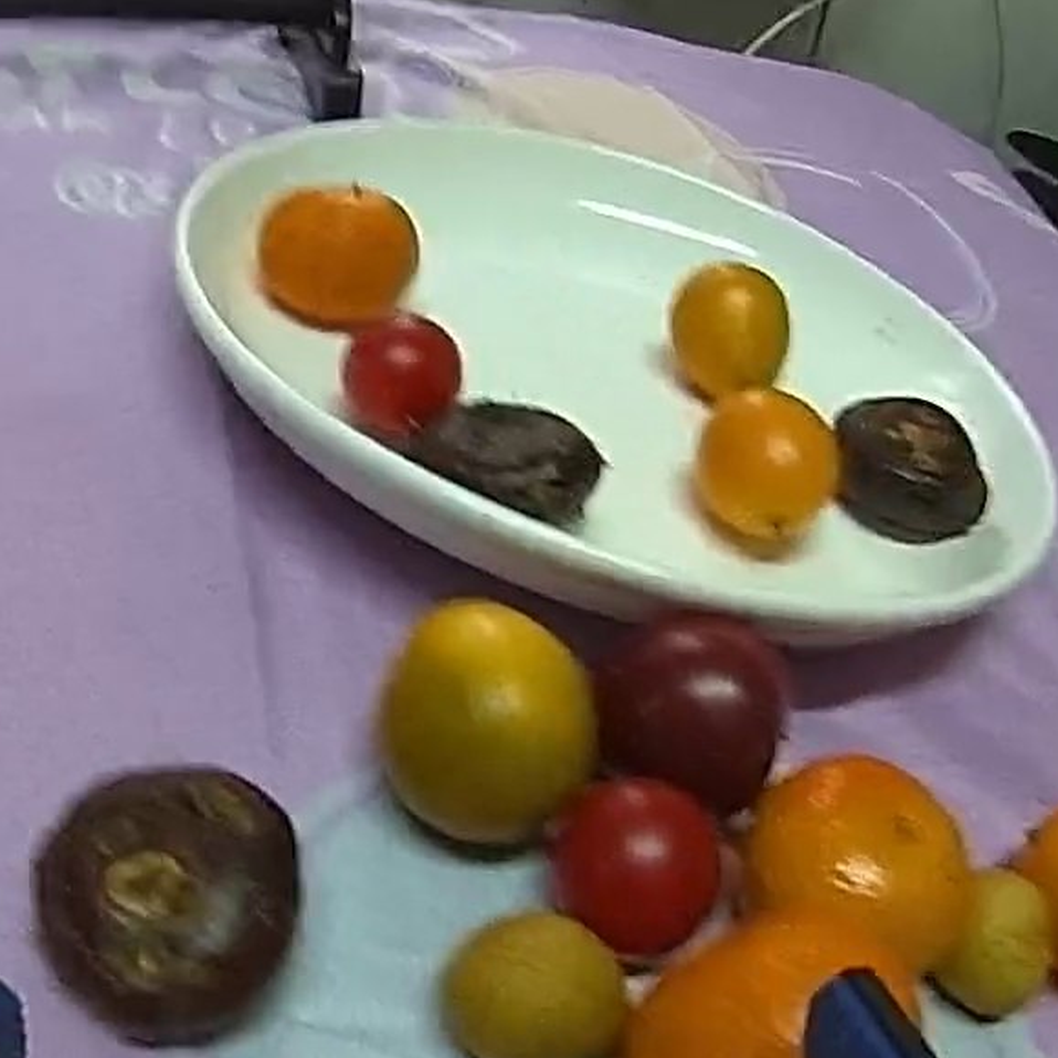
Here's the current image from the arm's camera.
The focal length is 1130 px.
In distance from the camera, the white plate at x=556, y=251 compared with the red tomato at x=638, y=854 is farther.
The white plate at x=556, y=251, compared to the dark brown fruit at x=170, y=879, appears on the right side in the image.
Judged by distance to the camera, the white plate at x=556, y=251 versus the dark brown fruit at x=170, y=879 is farther.
